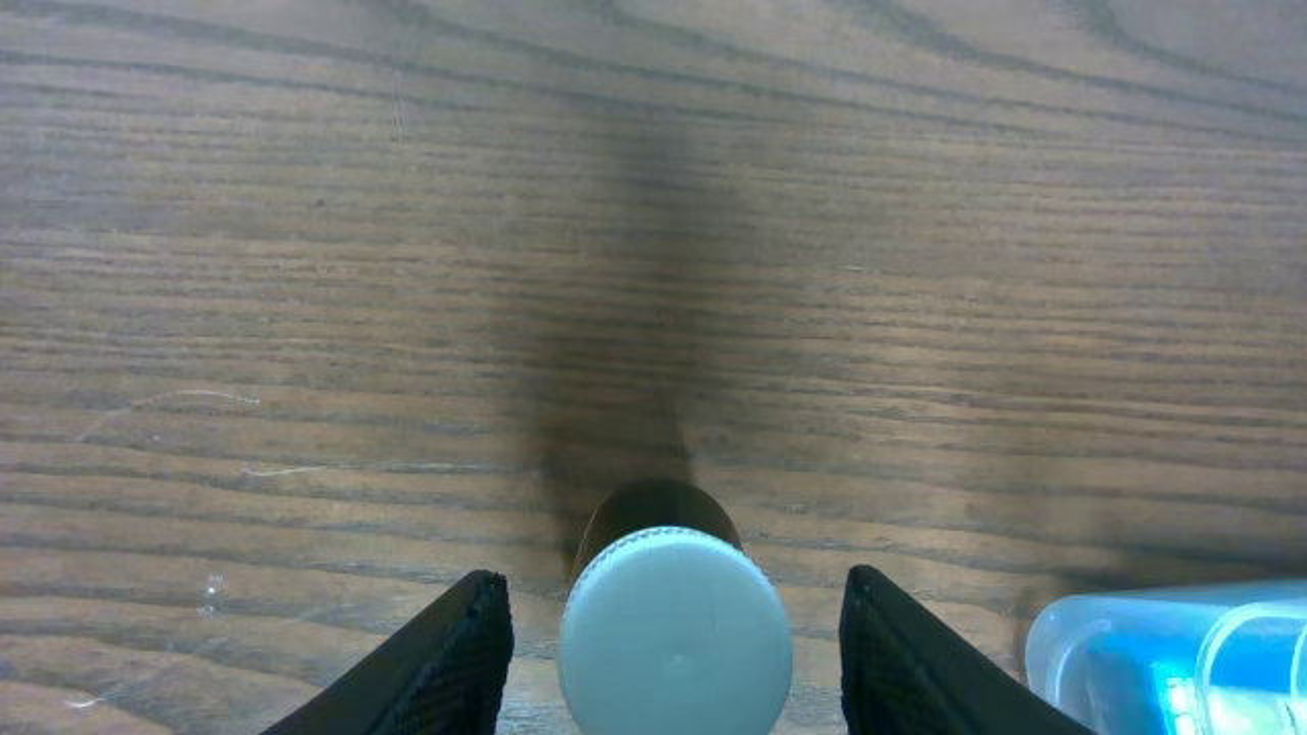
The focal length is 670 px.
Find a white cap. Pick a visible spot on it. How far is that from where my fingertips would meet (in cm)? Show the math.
Where the fingertips would meet: pixel (651, 603), depth ≈ 9.5 cm
White cap: pixel (674, 642), depth ≈ 8.0 cm
Forward = object depth − fingertip depth = 8.0 − 9.5 = -1.5 cm
Right of the fingertips ≈ 0.3 cm
Down from the fingertips ≈ 0.0 cm
Total distance = √(forward² + right² + down²) = √((-1.5)² + 0.3² + 0.0²) = 1.5 cm
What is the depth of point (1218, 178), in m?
0.24
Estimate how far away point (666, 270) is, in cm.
21.2
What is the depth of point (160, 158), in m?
0.21
